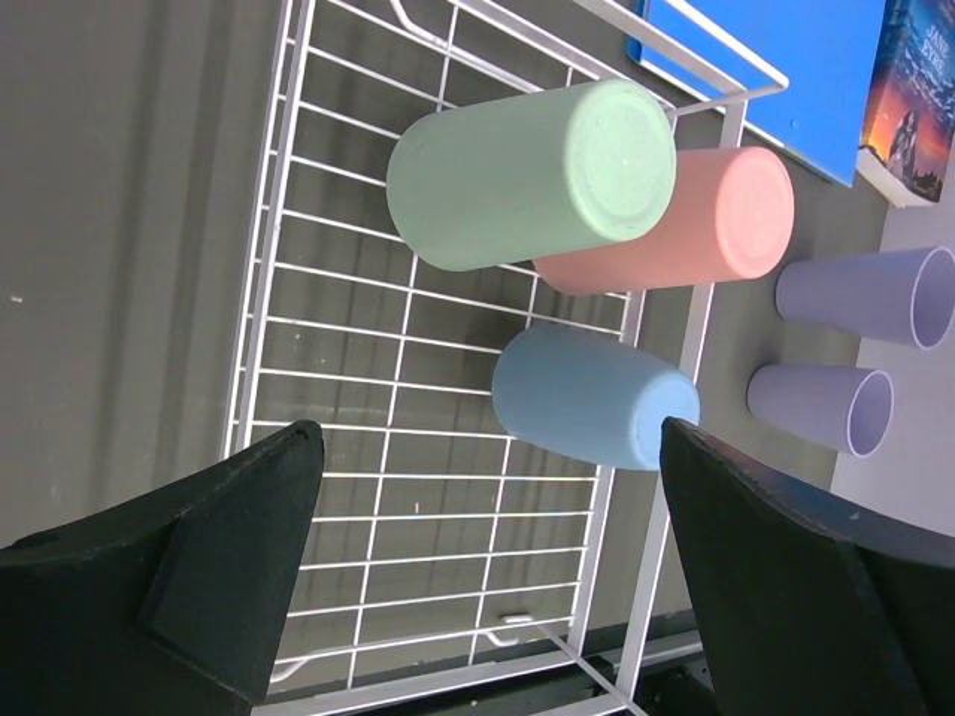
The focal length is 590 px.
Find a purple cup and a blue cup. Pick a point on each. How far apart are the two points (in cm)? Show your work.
Purple cup: at (833, 406), depth ≈ 49.7 cm
Blue cup: at (575, 394), depth ≈ 30.4 cm
Offset across the image ≈ 25.4 cm
Depth offset = 49.7 − 30.4 = 19.3 cm
Total distance = √(offset across the image² + depth offset²) = √(25.4² + 19.3²) = 31.9 cm
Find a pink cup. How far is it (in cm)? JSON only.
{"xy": [724, 230], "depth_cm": 25.8}
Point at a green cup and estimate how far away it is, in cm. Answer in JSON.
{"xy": [564, 170], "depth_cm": 20.8}
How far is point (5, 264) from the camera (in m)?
0.263
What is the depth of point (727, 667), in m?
0.106
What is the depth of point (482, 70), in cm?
35.7
